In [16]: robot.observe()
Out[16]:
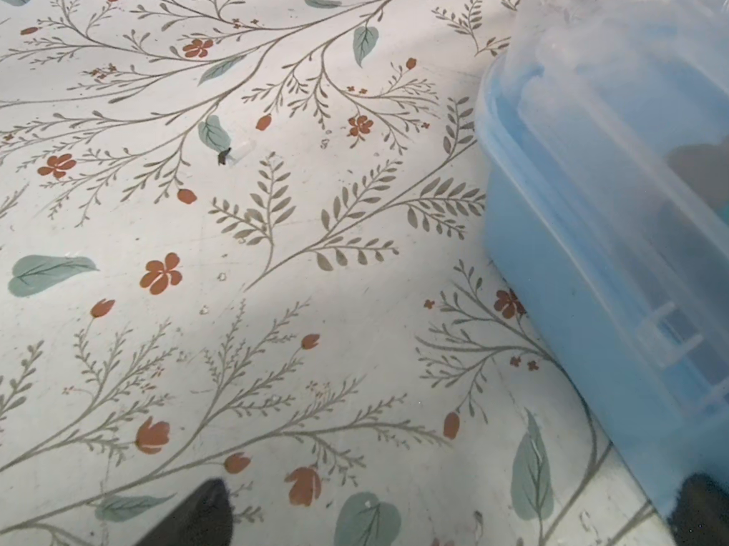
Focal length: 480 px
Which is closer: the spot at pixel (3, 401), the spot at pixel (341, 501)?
The spot at pixel (341, 501).
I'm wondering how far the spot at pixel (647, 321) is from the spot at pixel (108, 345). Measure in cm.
Around 19.0cm.
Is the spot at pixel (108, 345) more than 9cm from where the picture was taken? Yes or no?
Yes.
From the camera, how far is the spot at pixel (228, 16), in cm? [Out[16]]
Around 29.0cm.
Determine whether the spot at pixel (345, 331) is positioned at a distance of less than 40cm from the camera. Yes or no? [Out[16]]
Yes.
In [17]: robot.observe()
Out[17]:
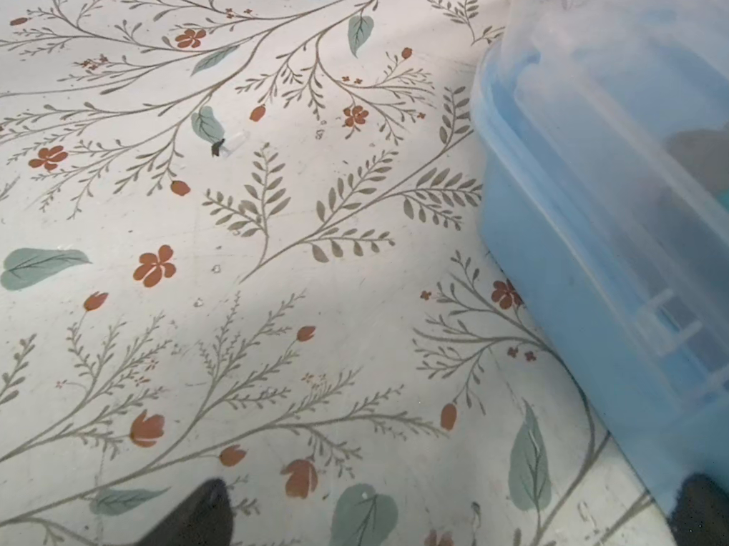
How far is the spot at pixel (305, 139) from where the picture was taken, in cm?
Around 23.6cm.
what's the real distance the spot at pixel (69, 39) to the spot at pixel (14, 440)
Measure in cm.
Around 19.7cm.
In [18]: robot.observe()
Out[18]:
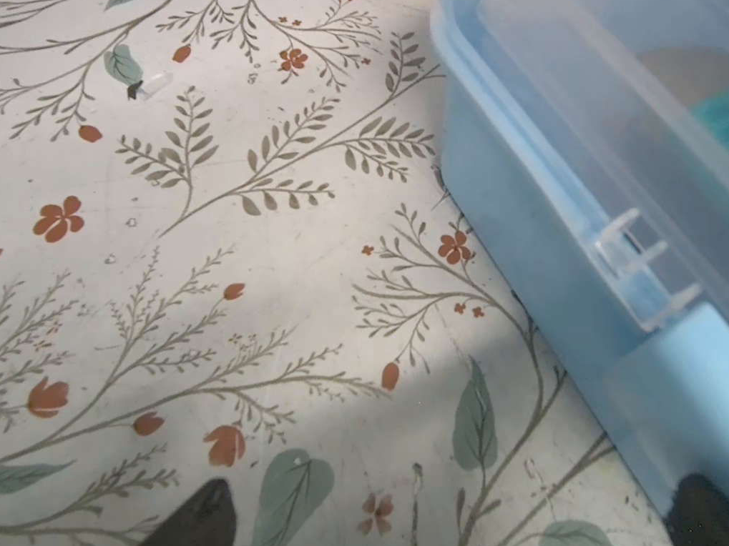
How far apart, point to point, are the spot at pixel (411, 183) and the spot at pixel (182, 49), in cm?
Around 12.1cm.
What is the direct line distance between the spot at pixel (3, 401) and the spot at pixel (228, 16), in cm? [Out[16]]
Around 20.8cm.
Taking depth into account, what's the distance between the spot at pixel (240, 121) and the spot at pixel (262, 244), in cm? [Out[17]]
Around 6.9cm.
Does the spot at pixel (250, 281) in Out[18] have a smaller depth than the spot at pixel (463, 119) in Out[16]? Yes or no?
Yes.
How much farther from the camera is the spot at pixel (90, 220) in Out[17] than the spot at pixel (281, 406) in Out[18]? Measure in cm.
6.5cm.
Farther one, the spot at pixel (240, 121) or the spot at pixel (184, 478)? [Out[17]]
The spot at pixel (240, 121).
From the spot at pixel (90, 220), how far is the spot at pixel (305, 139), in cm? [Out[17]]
Around 9.4cm.
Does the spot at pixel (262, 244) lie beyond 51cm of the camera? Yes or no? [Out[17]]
No.
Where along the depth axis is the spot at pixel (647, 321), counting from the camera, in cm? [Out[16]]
Around 10.2cm.
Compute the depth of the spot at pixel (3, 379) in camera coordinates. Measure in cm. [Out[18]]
Around 17.5cm.
